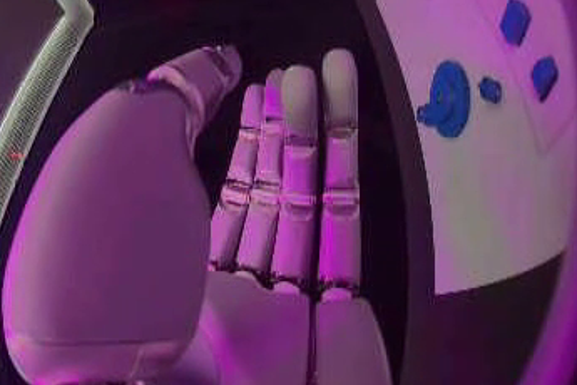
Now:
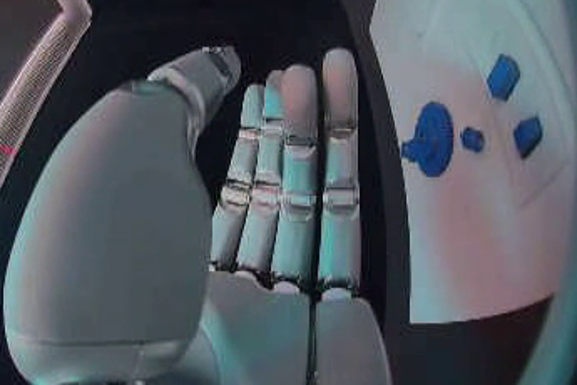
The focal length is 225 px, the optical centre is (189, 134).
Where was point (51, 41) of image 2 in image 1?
[54, 43]
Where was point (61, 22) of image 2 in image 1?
[63, 24]
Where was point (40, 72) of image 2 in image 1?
[46, 76]
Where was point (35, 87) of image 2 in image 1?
[41, 91]
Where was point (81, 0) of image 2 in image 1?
[82, 1]
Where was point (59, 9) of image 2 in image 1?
[61, 11]
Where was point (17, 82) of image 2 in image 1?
[23, 87]
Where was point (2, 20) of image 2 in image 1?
[5, 27]
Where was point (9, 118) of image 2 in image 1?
[16, 123]
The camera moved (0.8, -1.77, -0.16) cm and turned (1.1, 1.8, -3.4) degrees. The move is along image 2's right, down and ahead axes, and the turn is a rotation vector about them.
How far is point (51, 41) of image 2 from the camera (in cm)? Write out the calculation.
Match in image 1: (54, 43)
Lens distortion: too large to triangulate
Depth ≈ 126.8 cm
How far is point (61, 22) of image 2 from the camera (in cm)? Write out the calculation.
Match in image 1: (63, 24)
Lens distortion: too large to triangulate
Depth ≈ 130.1 cm
